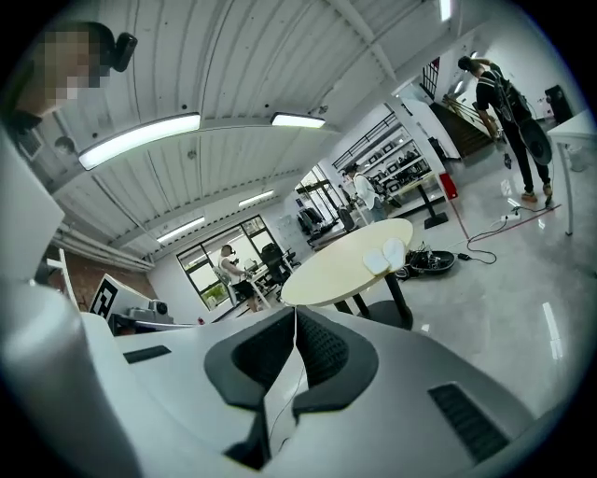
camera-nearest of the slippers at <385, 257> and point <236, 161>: the slippers at <385, 257>
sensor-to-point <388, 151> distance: 2.59 metres
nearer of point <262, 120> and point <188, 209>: point <262, 120>
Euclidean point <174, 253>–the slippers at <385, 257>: 5.84 metres
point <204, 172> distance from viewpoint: 2.35 metres
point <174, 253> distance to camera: 4.06 metres
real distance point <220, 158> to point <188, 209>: 1.47 metres
